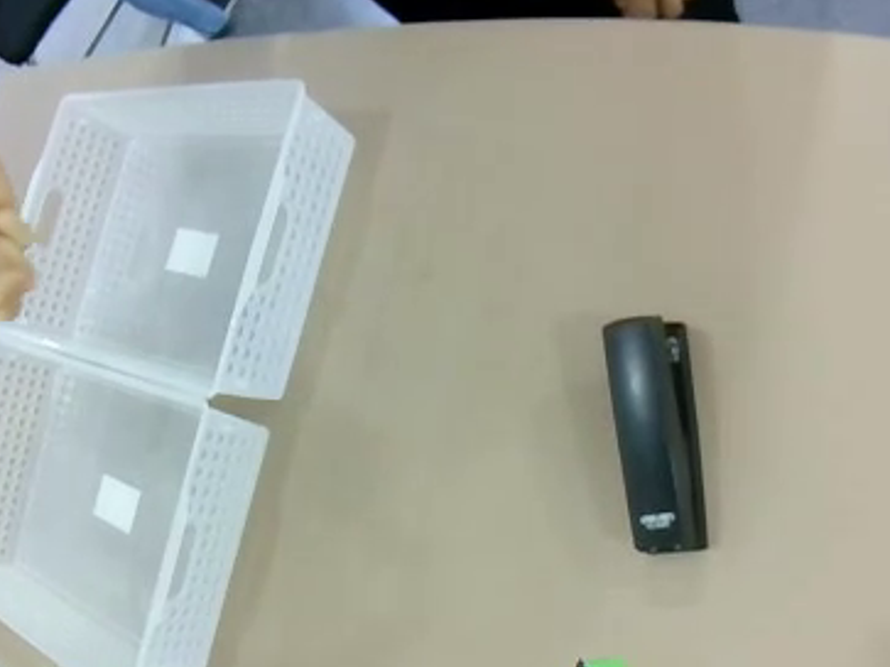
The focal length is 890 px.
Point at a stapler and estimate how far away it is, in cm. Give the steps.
Pixel: (655, 432)
Edge pixels: (643, 318), (669, 552)
Span in pixels = √((669 - 643)² + (552 - 318)²) = 235 px
True span ≈ 11.3 cm
Distance from the camera = focal length × true span / span in pixels = 890 × 11.3 / 235 = 42.8 cm
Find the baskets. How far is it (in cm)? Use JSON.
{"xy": [177, 570], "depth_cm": 56.2}
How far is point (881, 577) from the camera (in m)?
0.36
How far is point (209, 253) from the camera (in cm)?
67.3
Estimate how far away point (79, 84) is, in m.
0.84
